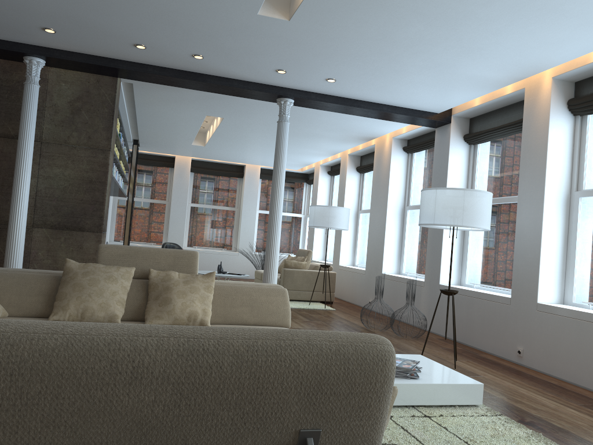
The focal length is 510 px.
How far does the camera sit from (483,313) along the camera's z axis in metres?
6.03

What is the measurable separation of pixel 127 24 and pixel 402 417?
416cm

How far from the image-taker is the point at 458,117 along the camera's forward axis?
7.10 metres

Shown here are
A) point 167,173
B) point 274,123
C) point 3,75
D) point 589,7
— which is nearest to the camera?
point 589,7

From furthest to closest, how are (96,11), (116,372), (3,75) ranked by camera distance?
(3,75) → (96,11) → (116,372)

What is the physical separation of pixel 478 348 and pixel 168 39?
487cm

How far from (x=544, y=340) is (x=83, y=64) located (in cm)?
576

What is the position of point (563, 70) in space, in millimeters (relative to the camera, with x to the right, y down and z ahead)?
(2686, -1531, 5173)

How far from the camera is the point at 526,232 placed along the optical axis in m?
5.46

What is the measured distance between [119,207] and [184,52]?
8350mm

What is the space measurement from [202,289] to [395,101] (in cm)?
390

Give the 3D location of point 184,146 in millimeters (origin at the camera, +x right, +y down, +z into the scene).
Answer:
(-2514, -1695, 11522)

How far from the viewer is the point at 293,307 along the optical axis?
838 cm

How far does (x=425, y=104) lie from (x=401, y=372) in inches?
160

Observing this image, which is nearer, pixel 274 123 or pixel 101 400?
pixel 101 400

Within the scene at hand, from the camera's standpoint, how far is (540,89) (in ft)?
17.9

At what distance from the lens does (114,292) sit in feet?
12.4

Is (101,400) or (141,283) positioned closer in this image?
(101,400)

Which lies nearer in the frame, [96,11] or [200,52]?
[96,11]

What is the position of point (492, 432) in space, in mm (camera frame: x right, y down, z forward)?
(1208, 1294, 3166)

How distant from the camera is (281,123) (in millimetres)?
6548

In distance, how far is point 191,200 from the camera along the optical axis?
13527mm

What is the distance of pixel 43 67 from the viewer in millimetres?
5921
